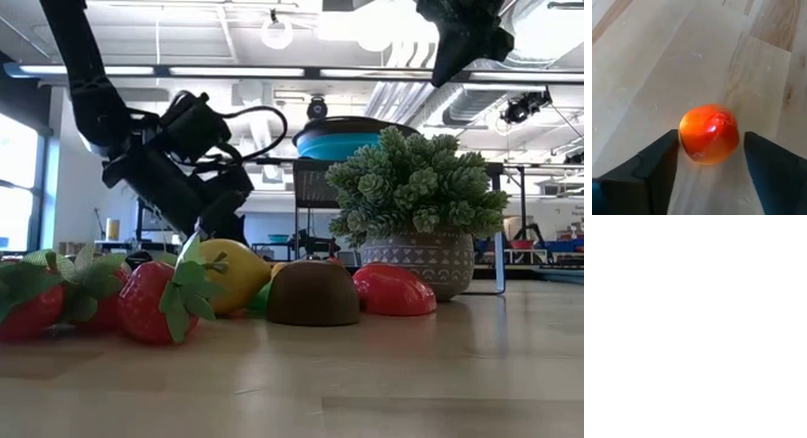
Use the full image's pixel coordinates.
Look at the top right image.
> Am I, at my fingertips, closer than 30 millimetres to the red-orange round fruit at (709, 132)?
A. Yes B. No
A. Yes
